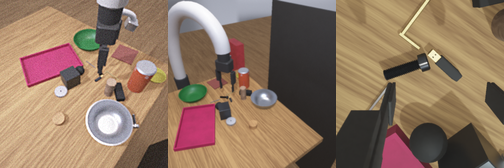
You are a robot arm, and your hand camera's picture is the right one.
[INFO] the block at (x=472, y=162) range from camera (mm): 206
[INFO] dist the spot at pixel (x=420, y=88) to the block at (x=472, y=162) (mm): 92
[INFO] the hex key at (x=418, y=13) z-depth (mm): 205
[INFO] lens-to-bolt at (x=408, y=67) distance (mm): 215
[INFO] distance from the hex key at (x=418, y=13) to the plug at (x=445, y=65) (mm): 59
[INFO] the plug at (x=445, y=65) camera distance (mm): 218
[INFO] the ball at (x=428, y=142) depth (mm): 218
[INFO] depth of the spot at pixel (x=354, y=29) (mm): 213
